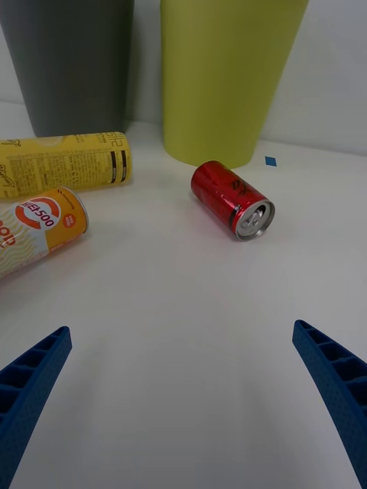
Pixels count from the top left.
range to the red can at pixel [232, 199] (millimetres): 324
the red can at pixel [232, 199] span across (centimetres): 5.0
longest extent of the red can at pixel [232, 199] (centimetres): 11.0
